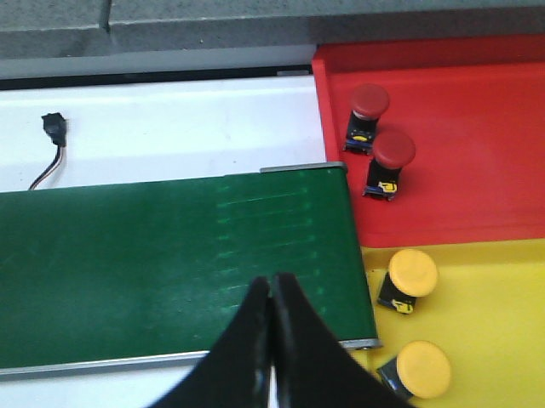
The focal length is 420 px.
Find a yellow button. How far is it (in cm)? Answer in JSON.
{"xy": [422, 363], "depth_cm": 29.5}
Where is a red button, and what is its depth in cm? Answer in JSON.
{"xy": [370, 97], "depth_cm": 40.0}
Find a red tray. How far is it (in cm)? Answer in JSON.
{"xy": [468, 95], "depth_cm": 49.4}
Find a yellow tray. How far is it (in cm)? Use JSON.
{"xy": [483, 314], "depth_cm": 38.1}
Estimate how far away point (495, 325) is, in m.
0.376
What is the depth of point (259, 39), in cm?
44.8
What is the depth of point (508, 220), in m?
0.417
